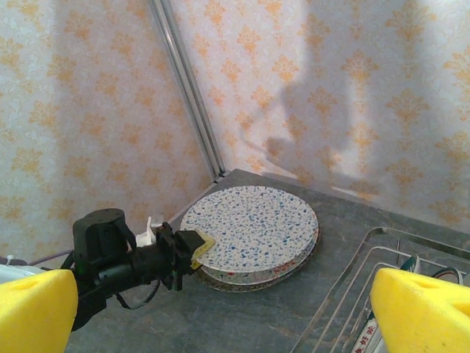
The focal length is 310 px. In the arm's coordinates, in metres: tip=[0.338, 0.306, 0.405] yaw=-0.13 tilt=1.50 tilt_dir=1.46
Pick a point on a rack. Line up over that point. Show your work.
Rack: pixel (343, 318)
Spot straight below the gripper: below the picture
Offset right in the picture ~ 0.078 m
Offset up in the picture ~ 0.218 m
Picture right, in the arm's axes = (cos(yaw), sin(yaw)) = (cos(-0.13), sin(-0.13)) = (0.992, -0.130)
Picture up, in the arm's axes = (-sin(yaw), cos(yaw)) = (0.130, 0.992)
Move = offset right * picture right + offset up * picture up = 0.078 * (0.992, -0.130) + 0.218 * (0.130, 0.992) = (0.106, 0.206) m
Target = tip + move = (0.338, 0.306) + (0.106, 0.206) = (0.444, 0.512) m
Distance to move = sqrt(0.106**2 + 0.206**2) = 0.232 m
Lined up already (within 0.02 m)? 0.232 >= 0.02, so no
